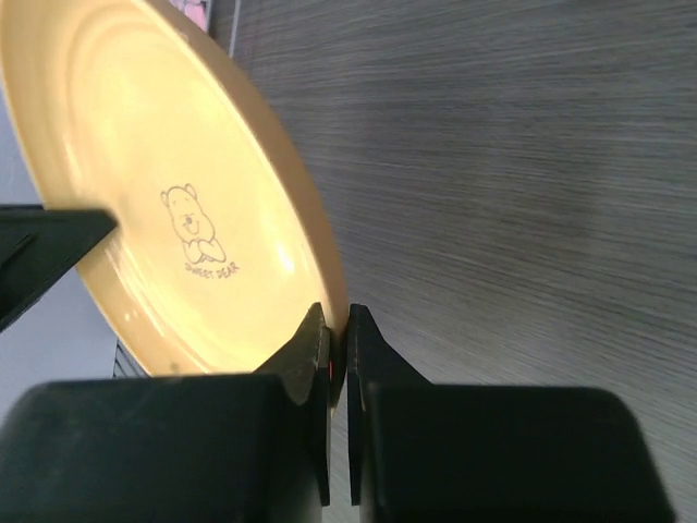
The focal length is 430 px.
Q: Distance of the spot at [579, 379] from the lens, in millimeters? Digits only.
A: 209
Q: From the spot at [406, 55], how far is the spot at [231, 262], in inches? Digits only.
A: 8.1
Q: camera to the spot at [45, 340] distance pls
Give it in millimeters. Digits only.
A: 687
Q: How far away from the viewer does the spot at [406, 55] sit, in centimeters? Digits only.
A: 29.6
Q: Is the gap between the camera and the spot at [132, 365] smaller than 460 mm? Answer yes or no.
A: no
